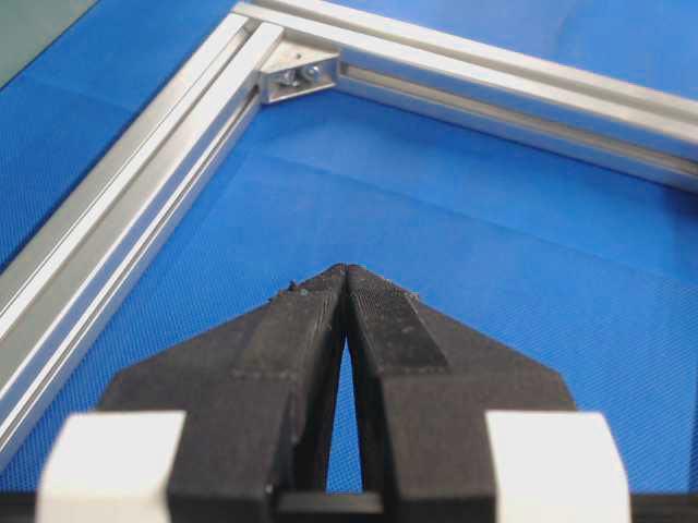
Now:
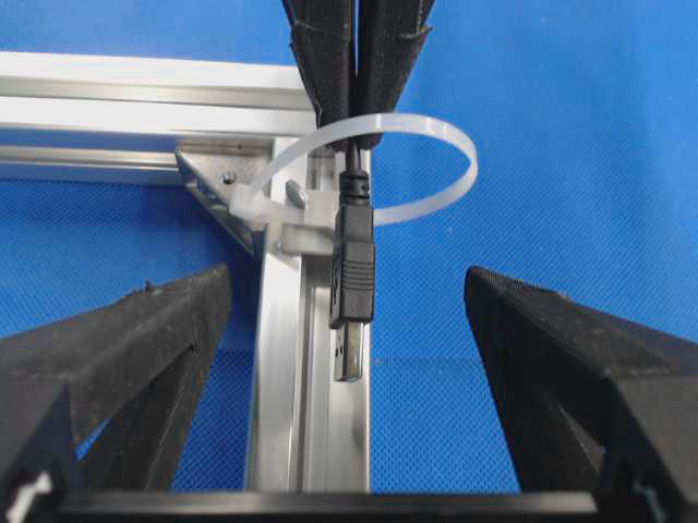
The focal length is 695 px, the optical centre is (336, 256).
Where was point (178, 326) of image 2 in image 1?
on the gripper
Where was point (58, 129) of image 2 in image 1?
[647, 129]
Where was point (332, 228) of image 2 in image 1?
out of view
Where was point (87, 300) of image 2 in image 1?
[633, 243]
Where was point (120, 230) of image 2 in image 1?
[651, 208]
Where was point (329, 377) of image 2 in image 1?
out of view
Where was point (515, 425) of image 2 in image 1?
on the gripper
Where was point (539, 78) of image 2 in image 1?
out of view
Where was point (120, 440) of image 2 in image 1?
on the gripper
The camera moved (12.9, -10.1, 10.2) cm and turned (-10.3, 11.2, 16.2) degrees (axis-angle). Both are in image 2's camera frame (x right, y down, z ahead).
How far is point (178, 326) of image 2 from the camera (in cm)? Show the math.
Same point in image 1: it moves with the camera, so can't triangulate
Depth by eye ≈ 11.9 cm
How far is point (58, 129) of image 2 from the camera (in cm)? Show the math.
Same point in image 1: (647, 129)
Lens distortion: small
With the camera's turn undone = (647, 129) rotated by (10.3, -11.2, -16.2) degrees = (446, -57)
Parallax in x = 446 - 58 = 388 px
Pixels from centre = 446 - 336 = 110 px
Depth = (focal length * move right - pixels from centre * move ahead) / parallax = (695 * 12.9 - 110 * 10.2) / 388 = (8965.5 - 1122) / 388 = 7843.5 / 388 = 20.2 cm
